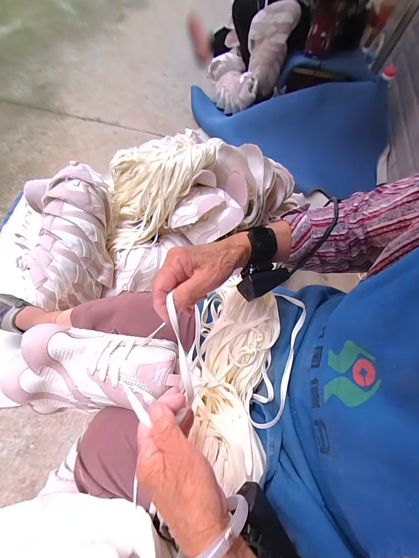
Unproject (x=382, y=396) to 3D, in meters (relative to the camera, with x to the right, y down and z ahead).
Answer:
(0.145, 0.099, 0.209)

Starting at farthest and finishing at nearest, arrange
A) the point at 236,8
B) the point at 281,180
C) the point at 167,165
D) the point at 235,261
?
the point at 236,8 → the point at 281,180 → the point at 167,165 → the point at 235,261

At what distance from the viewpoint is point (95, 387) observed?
1.114ft

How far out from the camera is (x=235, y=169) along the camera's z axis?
2.195 ft

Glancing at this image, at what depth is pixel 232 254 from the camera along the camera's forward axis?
0.288 metres

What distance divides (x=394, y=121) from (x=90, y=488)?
4.828ft

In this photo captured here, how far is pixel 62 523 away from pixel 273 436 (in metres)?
0.284

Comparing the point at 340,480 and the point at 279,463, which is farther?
the point at 279,463

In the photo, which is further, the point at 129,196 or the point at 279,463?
the point at 129,196

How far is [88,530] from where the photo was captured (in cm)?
31.1

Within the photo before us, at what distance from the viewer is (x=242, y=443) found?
0.309 metres

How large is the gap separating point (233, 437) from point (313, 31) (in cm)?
149.1

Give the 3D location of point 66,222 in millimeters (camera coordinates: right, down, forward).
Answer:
(-348, -137, 607)

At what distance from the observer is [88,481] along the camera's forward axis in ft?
1.052

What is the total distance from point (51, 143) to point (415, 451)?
59.34 inches

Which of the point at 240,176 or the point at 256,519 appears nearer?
the point at 256,519

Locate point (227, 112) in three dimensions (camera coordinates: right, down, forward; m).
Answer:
(0.103, -0.953, 1.420)

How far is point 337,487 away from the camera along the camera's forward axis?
0.756ft

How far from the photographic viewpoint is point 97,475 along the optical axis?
0.320 meters

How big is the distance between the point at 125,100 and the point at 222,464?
174.0cm

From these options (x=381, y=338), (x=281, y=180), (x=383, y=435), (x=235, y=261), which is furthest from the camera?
(x=281, y=180)

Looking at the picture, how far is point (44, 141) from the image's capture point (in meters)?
1.159

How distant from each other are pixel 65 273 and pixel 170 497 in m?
0.572
